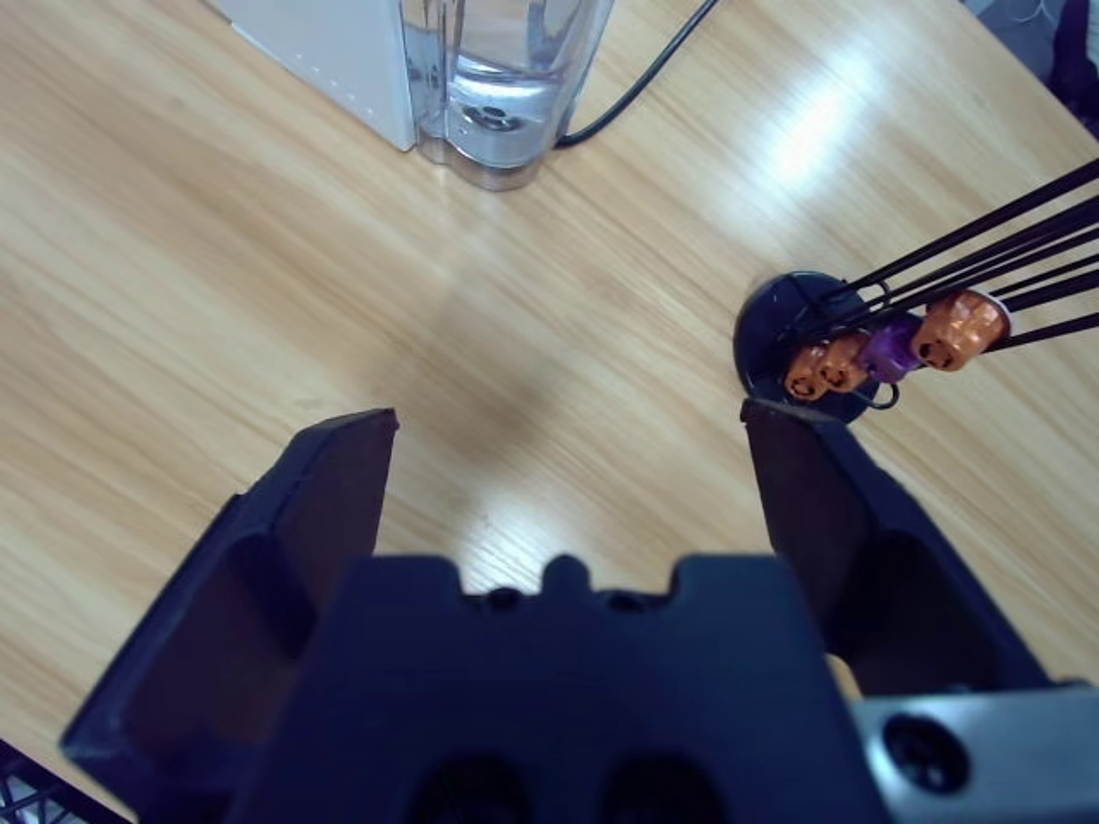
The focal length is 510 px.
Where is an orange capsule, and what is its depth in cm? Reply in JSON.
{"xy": [967, 321], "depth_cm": 21.2}
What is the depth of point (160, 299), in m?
0.273
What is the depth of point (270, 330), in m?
0.283
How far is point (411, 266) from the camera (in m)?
0.302
